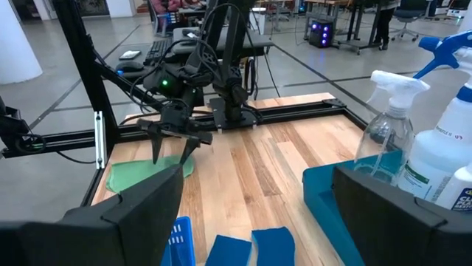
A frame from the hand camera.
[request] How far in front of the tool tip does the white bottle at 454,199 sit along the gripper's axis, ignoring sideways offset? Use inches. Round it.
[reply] 8 inches
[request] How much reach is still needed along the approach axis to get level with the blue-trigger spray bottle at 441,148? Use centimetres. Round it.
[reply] 24 centimetres
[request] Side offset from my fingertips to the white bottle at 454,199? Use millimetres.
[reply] Right by 302 millimetres
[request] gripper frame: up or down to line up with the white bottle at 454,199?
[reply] Down
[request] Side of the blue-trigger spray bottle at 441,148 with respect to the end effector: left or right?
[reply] Right
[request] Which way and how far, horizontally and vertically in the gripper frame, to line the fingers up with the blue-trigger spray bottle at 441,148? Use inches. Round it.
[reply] Right by 12 inches, then down by 4 inches
